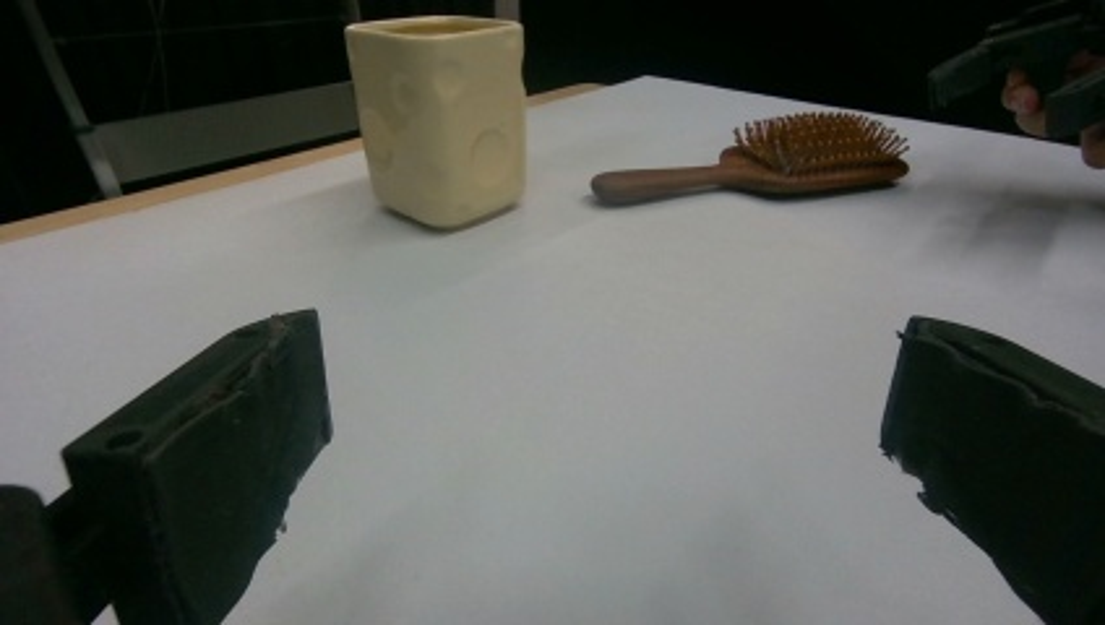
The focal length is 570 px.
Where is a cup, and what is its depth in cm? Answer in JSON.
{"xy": [436, 63], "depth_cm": 29.1}
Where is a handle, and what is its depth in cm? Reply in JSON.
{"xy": [631, 186], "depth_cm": 37.8}
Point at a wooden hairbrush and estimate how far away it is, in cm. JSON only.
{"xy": [803, 152], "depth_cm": 39.7}
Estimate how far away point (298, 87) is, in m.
1.680
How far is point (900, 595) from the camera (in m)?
0.157
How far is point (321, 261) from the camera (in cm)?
31.9
